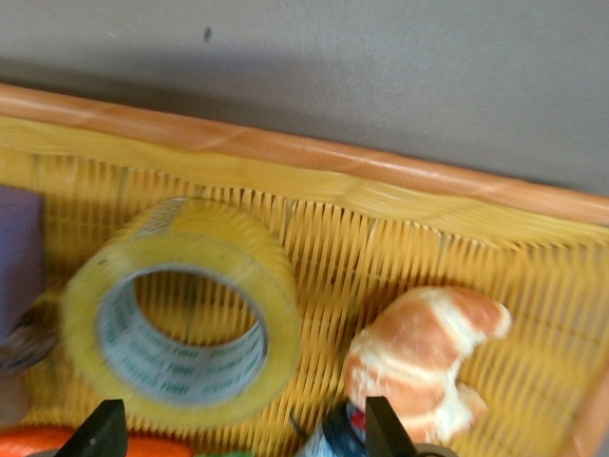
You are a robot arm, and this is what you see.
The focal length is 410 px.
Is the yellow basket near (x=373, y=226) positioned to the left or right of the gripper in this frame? right
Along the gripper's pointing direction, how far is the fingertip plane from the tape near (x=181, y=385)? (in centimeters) 5.4
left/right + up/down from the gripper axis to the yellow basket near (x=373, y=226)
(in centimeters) right: 6.3; up: 6.8
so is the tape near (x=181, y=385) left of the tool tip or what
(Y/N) Y.
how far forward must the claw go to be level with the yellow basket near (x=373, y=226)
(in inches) 2.3
